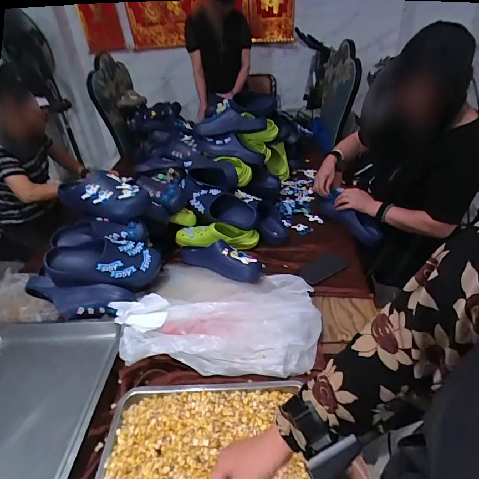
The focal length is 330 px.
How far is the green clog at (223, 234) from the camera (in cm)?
114.3
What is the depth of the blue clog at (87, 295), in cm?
88.3
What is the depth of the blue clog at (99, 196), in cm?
100.2
